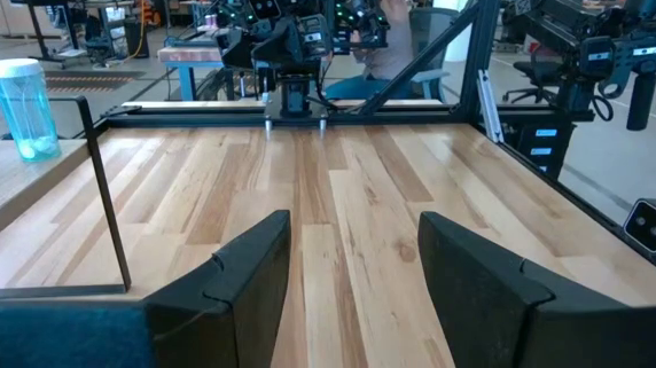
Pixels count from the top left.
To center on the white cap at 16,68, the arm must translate left.
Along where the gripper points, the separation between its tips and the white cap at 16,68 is 13.0 cm.
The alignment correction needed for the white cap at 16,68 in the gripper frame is 19.8 cm to the left and 3.5 cm up.
